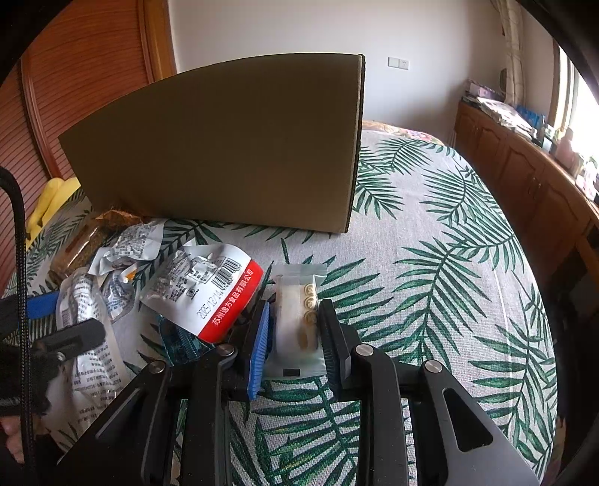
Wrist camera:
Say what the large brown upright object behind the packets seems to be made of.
Cardboard
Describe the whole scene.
A black two-fingered gripper is positioned around a small clear packet on a table covered with a leaf-patterned cloth. Other packets lie to the left, with a large brown panel or box standing behind them. The room beyond has a pale wall and wooden cabinets.
Check: the red-and-white pouch at x=210, y=288 nearer than 5.2cm to camera?
No.
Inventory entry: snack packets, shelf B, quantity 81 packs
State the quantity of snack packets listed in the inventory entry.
81 packs
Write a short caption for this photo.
Gripper reaching for a snack packet
